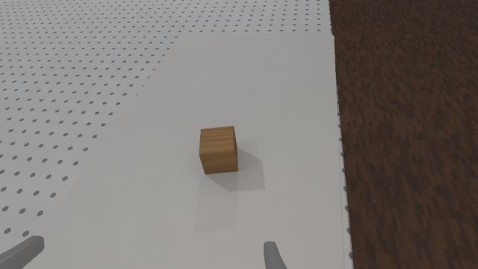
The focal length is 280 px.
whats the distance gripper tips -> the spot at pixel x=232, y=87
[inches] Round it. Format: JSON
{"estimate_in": 15}

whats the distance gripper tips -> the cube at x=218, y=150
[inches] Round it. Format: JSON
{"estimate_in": 8}

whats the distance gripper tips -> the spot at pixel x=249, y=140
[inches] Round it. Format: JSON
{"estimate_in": 11}

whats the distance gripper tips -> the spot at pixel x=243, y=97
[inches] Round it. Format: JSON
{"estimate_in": 14}

